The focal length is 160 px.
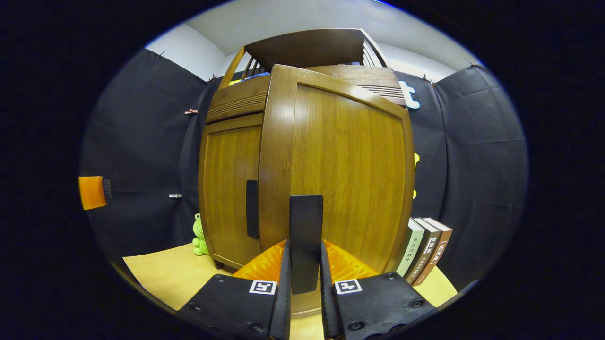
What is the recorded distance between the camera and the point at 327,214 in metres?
0.170

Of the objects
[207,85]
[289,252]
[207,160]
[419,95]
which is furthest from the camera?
[207,85]

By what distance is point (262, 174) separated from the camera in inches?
5.68

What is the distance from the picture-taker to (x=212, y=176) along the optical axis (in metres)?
0.372

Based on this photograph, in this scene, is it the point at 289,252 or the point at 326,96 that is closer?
the point at 289,252

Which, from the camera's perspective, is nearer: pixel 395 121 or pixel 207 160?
pixel 395 121

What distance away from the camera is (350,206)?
0.604ft

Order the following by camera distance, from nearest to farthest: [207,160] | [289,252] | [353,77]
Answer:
[289,252], [353,77], [207,160]

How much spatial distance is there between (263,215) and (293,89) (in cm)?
16.2

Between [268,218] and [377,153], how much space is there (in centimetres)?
17.5

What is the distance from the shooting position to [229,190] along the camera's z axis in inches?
14.10

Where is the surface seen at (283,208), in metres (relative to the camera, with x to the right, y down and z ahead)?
(-0.021, 0.041, 0.150)

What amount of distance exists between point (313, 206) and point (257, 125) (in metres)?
0.299

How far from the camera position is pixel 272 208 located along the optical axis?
0.148 m

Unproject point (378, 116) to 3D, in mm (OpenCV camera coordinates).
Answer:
(116, -100, 197)

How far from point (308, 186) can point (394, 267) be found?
0.483m

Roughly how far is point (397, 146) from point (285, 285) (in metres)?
0.259

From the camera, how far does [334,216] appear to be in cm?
17.4

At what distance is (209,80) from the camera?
0.932 metres

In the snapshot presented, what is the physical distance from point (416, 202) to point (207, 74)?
2.156 metres

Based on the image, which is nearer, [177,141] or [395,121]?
[395,121]

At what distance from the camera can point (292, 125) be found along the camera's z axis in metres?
0.153

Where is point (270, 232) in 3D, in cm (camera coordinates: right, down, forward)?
(-3.5, 7.1, 14.6)
